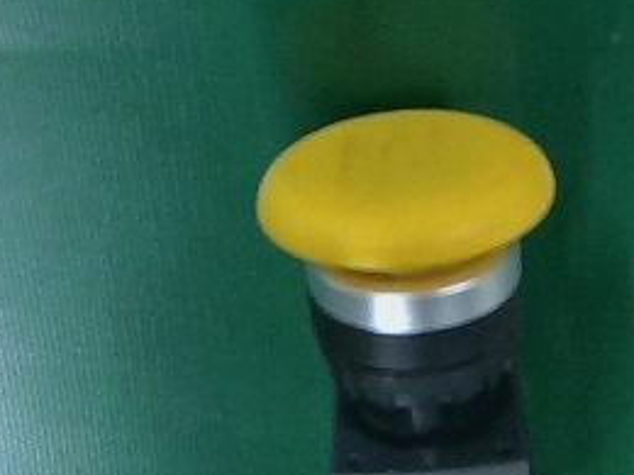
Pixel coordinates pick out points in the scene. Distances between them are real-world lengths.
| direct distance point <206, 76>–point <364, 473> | 61 millimeters |
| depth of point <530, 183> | 154 millimeters |
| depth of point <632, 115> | 166 millimeters |
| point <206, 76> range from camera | 167 millimeters |
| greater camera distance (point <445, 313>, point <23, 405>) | Point <23, 405> |
